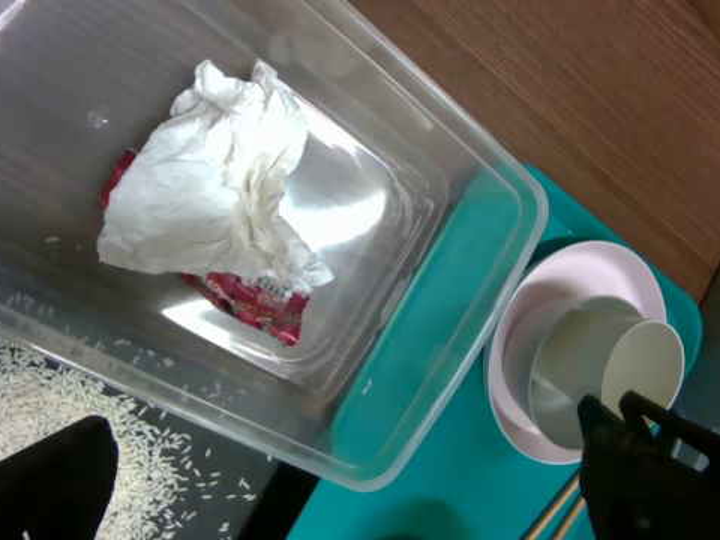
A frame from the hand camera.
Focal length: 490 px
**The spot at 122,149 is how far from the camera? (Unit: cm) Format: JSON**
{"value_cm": 27}

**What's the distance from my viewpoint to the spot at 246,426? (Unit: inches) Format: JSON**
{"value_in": 9}

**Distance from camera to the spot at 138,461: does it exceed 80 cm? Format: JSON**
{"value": false}

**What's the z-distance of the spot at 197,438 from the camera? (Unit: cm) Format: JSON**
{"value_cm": 32}

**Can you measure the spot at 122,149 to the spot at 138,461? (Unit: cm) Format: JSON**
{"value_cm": 19}

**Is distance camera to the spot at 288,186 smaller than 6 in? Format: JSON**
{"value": false}

